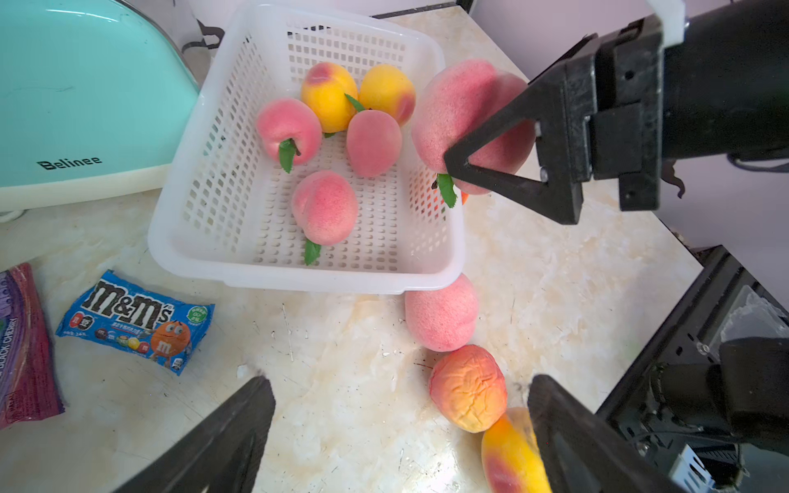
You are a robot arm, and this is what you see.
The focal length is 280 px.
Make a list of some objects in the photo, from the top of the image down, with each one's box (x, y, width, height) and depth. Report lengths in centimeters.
white plastic basket: [148, 2, 317, 292]; 28.3 cm
yellow peach: [301, 62, 57, 71]; 34.8 cm
yellow peach: [359, 64, 57, 62]; 36.4 cm
yellow peach: [429, 345, 78, 88]; 25.5 cm
yellow peach: [482, 408, 69, 85]; 23.7 cm

